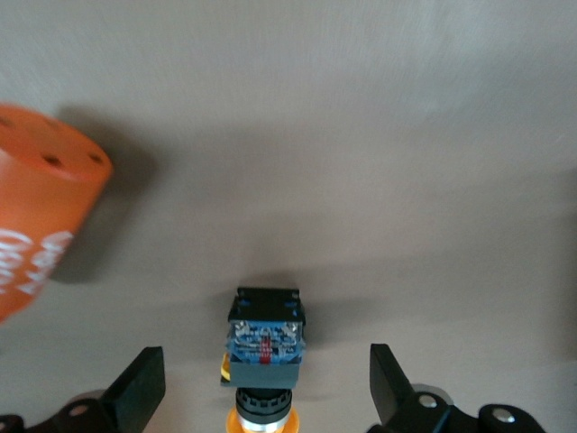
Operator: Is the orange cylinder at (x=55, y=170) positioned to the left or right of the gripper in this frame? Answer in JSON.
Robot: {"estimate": "left"}
